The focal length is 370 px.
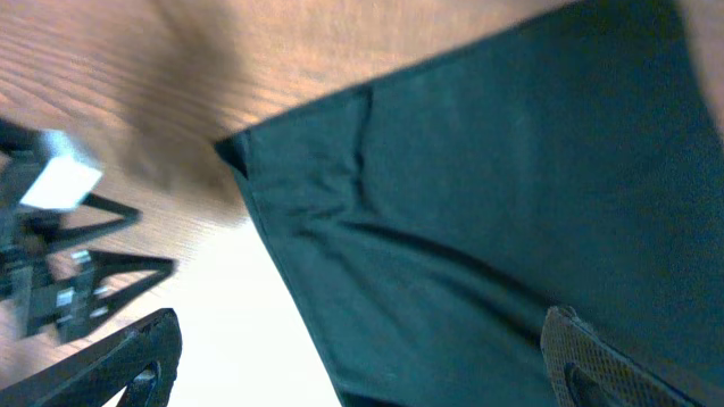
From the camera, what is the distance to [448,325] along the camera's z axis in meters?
0.368

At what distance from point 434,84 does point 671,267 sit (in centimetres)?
27.4

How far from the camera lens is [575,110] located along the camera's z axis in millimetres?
337

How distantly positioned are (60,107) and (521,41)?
489 mm

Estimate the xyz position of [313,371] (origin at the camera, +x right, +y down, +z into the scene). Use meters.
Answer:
(-0.052, 0.178, 0.391)

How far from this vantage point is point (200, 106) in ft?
1.257

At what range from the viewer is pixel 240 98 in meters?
0.377

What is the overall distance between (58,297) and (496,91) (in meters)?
0.384

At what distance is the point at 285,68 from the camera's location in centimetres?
36.8

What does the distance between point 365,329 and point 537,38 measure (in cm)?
32.4

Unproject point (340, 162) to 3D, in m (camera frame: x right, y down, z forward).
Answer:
(-0.022, -0.041, 0.368)

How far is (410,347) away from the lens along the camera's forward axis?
37.4 centimetres

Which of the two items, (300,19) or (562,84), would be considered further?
(300,19)

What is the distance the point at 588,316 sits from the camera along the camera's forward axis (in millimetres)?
350

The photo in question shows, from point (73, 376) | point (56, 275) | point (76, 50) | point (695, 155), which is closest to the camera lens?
point (73, 376)

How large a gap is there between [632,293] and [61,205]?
1.541ft

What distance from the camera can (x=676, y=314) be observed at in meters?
0.339

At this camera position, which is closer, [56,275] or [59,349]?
[56,275]

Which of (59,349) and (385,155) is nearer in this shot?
(385,155)

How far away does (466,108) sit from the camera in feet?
1.145

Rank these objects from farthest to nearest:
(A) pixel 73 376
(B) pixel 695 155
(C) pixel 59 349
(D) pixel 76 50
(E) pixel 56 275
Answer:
(C) pixel 59 349 > (D) pixel 76 50 > (B) pixel 695 155 > (E) pixel 56 275 > (A) pixel 73 376

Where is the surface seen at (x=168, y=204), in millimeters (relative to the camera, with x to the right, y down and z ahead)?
(-210, 1, 397)

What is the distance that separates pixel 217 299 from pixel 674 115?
47.7 cm
